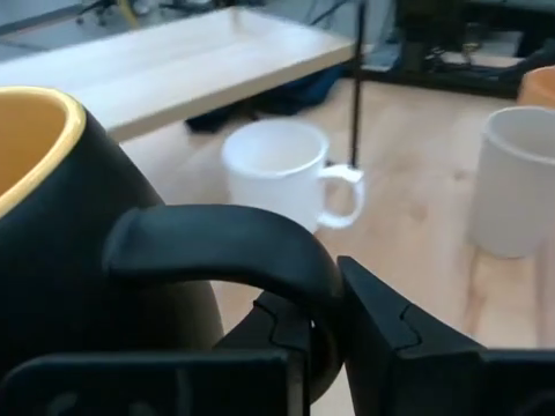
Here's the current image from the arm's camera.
How far from the camera would you say the spot at pixel [317, 64] is (meters)? Tell me briefly. -> Somewhere near 0.308 m.
Estimate the extra distance from the camera to the spot at pixel [509, 201] compared with the spot at pixel [82, 344]. In meters, please. Tell me briefly. -> Approximately 0.215 m.
Camera distance of the spot at pixel [232, 71] (meters)? Tell me briefly. -> About 0.289 m.
What depth would a depth sensor at the camera report for the spot at pixel [201, 125] (meters)? Tell me briefly. -> 0.554 m.
Please report the distance between the lens and the spot at pixel [298, 169]. In meters, please. Tell me briefly. -> Around 0.281 m.
